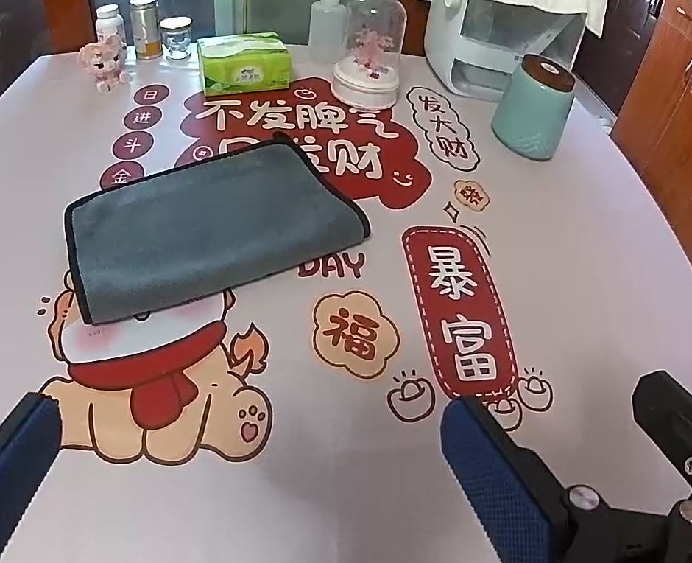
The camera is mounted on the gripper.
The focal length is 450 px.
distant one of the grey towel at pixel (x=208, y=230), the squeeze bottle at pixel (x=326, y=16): squeeze bottle
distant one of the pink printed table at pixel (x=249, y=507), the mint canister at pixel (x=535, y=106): mint canister
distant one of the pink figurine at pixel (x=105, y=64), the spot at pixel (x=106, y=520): pink figurine at pixel (x=105, y=64)
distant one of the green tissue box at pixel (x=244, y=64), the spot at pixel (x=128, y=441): green tissue box at pixel (x=244, y=64)
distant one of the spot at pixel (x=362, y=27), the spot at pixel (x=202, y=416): spot at pixel (x=362, y=27)
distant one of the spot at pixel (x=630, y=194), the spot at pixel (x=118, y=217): spot at pixel (x=630, y=194)
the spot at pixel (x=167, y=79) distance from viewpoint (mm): 640
